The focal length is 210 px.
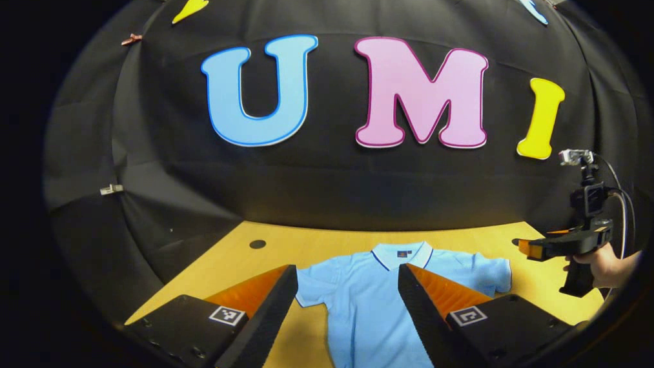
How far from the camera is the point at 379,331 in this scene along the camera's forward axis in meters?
0.269

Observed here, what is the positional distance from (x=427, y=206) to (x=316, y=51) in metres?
0.547

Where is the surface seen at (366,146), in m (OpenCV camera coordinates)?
(0.089, -0.098, 0.466)

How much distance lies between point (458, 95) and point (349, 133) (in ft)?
0.957

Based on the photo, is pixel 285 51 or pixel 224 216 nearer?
pixel 285 51

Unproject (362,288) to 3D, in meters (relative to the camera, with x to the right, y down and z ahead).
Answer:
(0.067, 0.255, 0.390)

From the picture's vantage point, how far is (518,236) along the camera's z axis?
0.447 m

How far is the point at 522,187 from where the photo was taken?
454mm

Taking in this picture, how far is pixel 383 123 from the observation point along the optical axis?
439 mm

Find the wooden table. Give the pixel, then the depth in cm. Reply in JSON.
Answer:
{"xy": [324, 242], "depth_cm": 59.6}

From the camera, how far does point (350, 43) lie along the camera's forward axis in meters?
0.374

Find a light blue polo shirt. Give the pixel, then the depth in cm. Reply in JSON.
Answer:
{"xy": [369, 300], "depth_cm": 35.0}

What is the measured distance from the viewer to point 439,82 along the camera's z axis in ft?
1.246

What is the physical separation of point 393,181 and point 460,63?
15.48 inches

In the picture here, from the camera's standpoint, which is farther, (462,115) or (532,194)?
(532,194)

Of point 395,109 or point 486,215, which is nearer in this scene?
point 395,109

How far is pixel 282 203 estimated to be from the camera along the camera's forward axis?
2.022 feet

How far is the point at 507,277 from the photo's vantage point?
0.956 feet

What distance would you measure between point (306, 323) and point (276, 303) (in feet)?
1.009
